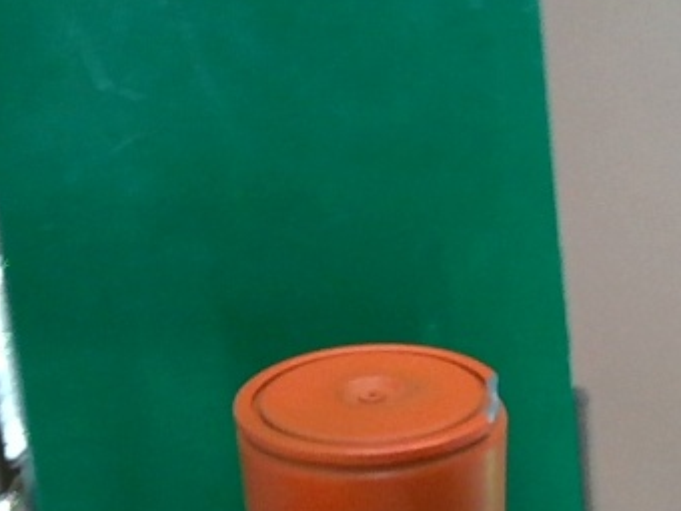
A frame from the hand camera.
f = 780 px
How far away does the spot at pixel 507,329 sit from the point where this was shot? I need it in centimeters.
22.1 cm.
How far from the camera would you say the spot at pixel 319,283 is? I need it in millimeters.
209 mm.
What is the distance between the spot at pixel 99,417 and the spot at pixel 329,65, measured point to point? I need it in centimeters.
10.7 cm.
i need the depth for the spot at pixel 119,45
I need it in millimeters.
200 mm.
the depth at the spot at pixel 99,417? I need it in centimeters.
19.7 cm.
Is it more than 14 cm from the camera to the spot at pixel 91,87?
Yes.
